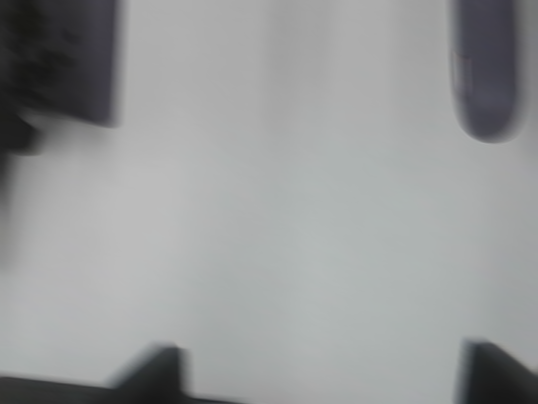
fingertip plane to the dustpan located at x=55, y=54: 37.5 centimeters
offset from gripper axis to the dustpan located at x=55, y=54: left: 20.9 centimeters; up: 5.5 centimeters
